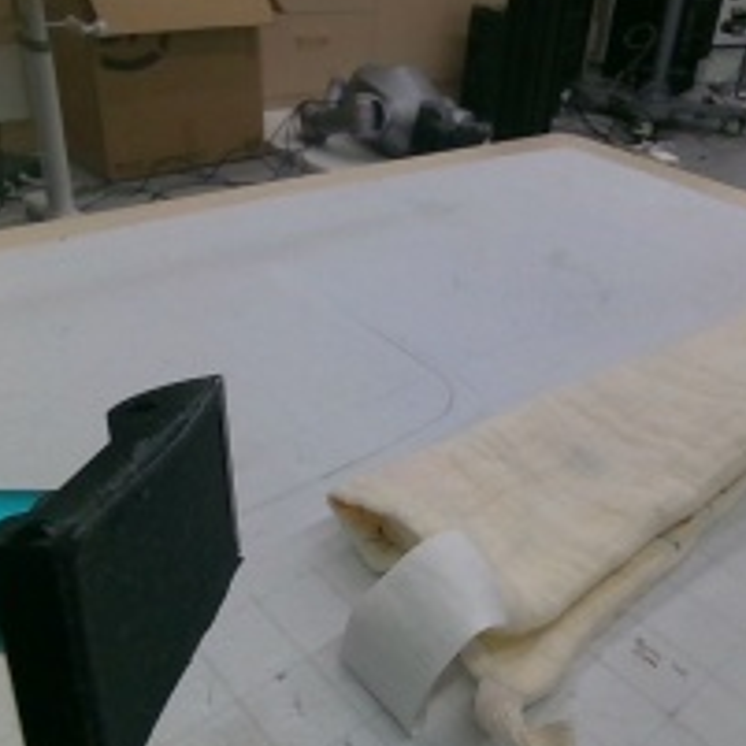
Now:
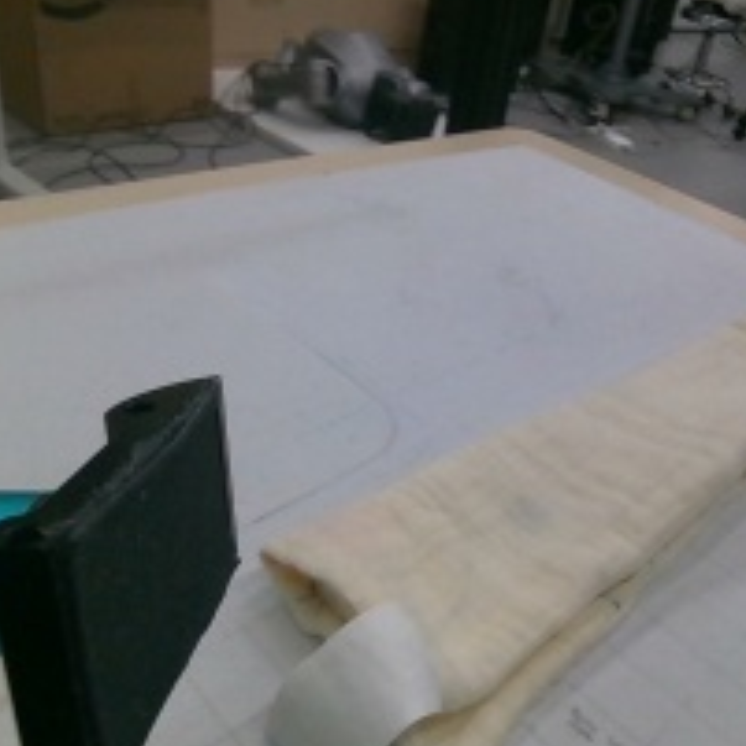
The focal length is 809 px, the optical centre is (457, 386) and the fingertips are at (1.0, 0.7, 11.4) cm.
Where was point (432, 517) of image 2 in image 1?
[491, 466]
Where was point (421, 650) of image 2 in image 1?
[485, 571]
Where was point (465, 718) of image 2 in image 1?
[531, 642]
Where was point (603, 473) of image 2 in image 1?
[657, 423]
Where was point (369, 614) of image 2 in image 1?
[433, 539]
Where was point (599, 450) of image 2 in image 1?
[653, 404]
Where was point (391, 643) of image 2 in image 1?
[456, 562]
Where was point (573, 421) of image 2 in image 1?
[627, 379]
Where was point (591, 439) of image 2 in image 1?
[646, 395]
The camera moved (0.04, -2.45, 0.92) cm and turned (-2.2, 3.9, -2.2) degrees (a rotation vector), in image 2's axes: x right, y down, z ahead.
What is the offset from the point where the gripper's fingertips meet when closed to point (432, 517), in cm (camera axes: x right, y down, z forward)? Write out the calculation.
In image 1: (491, 466)
Lens distortion: small
With the camera's turn undone = (491, 466) rotated by (2.2, -3.9, 2.2) degrees = (433, 435)
Disparity in y = 435 - 517 = -82 px
Pixels from centre = 435 - 386 = 49 px
Depth = (focal length × move down - pixels from centre × move ahead) / disparity = (809 × (-2.45) - 49 × 0.92) / (-82) = (-1982.05 - 45.08) / (-82) = -2027.13 / (-82) = 24.7 cm
Right of the camera = (x - centre x) × depth / focal length = (432 - 457) × 24.7 / 809 = -0.8 cm
Down from the camera = (y - centre y) × depth / focal length = (517 - 386) × 24.7 / 809 = 4.0 cm
From the fingertips = (right, down, depth) - fingertips = (-0.8, 4.0, 24.7) - (1.0, 0.7, 11.4) = (-1.8, 3.3, 13.3) cm
Would closing now pinch that exact spot? no
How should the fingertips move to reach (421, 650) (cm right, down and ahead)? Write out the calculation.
In image 1: (485, 571)
Lens distortion: small
With the camera's turn undone = (485, 571) rotated by (2.2, -3.9, 2.2) degrees = (423, 538)
Disparity in y = 538 - 650 = -112 px
Pixels from centre = 538 - 386 = 152 px
Depth = (focal length × move down - pixels from centre × move ahead) / disparity = (809 × (-2.45) - 152 × 0.92) / (-112) = (-1982.05 - 139.84) / (-112) = -2121.89 / (-112) = 18.9 cm
Right of the camera = (x - centre x) × depth / focal length = (421 - 457) × 18.9 / 809 = -0.8 cm
Down from the camera = (y - centre y) × depth / focal length = (650 - 386) × 18.9 / 809 = 6.2 cm
From the fingertips = (right, down, depth) - fingertips = (-0.8, 6.2, 18.9) - (1.0, 0.7, 11.4) = (-1.8, 5.5, 7.5) cm
Would closing now pinch that exact spot? no
